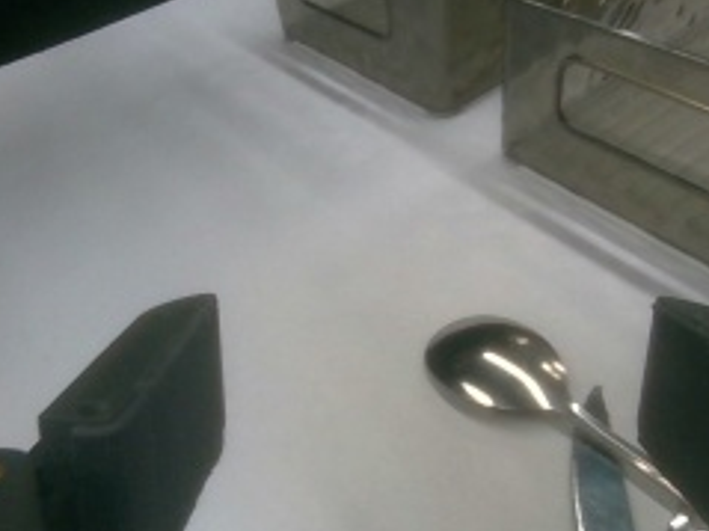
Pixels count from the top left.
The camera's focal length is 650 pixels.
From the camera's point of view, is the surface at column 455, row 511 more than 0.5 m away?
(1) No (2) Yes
(1)
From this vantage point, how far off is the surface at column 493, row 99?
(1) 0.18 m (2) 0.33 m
(2)
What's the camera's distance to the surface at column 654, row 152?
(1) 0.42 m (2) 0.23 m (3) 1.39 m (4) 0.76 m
(2)
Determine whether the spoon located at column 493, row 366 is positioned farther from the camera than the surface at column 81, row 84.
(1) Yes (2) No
(2)
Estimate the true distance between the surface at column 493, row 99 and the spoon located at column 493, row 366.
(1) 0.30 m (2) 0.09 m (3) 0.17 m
(3)
